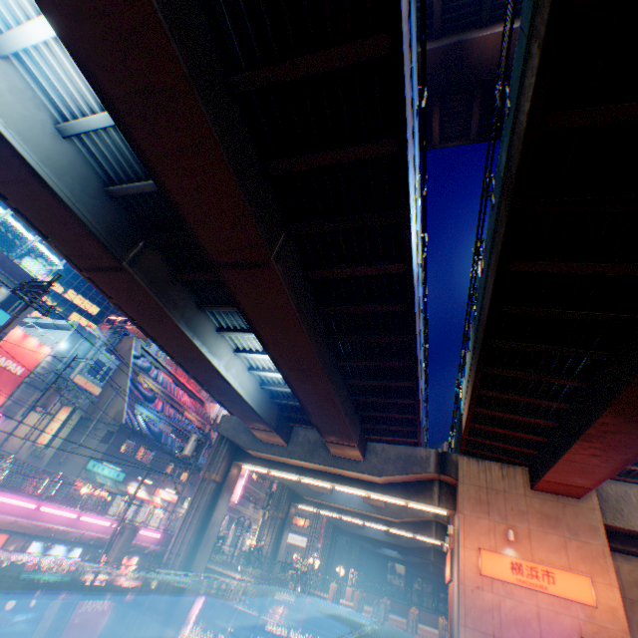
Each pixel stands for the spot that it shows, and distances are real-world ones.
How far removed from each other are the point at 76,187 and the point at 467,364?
16.6 metres

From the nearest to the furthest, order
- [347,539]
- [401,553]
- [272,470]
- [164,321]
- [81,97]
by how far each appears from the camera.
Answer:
1. [81,97]
2. [164,321]
3. [272,470]
4. [401,553]
5. [347,539]

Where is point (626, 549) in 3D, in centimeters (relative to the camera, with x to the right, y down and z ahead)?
(1543, 1157, 1600)

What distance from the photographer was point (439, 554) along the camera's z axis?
149 feet

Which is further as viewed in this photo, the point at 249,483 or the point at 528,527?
the point at 249,483

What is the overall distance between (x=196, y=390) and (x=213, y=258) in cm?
4227

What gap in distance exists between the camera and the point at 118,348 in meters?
36.0

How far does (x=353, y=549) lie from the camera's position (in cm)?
6900

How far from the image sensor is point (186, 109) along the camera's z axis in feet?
19.4

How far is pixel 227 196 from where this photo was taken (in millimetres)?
7207

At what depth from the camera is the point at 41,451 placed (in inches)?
995

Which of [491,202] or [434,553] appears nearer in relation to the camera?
[491,202]

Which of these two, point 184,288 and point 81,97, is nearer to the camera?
point 81,97

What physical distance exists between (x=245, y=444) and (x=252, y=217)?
19.7 m

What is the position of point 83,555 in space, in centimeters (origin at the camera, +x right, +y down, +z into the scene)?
(-1215, 1220, 1644)

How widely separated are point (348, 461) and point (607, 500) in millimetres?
13486

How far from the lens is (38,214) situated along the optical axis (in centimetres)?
944

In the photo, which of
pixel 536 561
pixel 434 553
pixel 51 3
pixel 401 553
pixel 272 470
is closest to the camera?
pixel 51 3

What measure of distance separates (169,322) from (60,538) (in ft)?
41.6

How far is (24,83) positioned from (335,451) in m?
20.9

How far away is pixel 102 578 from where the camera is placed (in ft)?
16.4

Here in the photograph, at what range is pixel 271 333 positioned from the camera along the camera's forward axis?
1131 cm

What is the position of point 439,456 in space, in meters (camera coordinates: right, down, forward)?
(7.48, 8.54, 19.88)
